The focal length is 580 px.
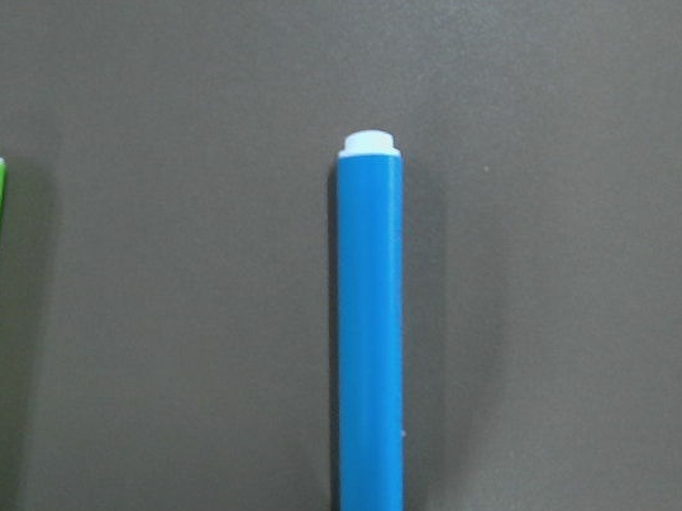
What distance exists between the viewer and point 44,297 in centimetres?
13.6

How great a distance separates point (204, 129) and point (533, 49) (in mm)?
83

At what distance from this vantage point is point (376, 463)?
12.8 cm

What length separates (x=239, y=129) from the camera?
0.456ft

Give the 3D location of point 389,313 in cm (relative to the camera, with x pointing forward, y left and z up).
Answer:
(12.7, -1.0, -1.2)

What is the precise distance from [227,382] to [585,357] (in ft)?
0.290

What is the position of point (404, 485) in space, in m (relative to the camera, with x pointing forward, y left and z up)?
(0.145, -0.015, -0.056)

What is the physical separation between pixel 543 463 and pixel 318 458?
0.183ft

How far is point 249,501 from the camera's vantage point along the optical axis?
0.142m

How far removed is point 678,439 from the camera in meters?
0.150

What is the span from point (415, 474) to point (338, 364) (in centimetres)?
3.3

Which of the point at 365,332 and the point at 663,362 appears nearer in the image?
the point at 365,332

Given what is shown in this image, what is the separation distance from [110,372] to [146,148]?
5.4 cm

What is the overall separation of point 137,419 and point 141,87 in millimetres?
79

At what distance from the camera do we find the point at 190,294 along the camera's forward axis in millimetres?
139

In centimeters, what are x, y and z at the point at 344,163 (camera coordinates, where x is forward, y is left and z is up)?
(12.7, -0.1, 2.0)

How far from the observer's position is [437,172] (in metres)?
0.143

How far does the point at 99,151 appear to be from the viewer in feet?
0.448

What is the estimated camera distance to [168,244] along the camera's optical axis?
0.454 ft

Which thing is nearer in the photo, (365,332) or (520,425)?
(365,332)
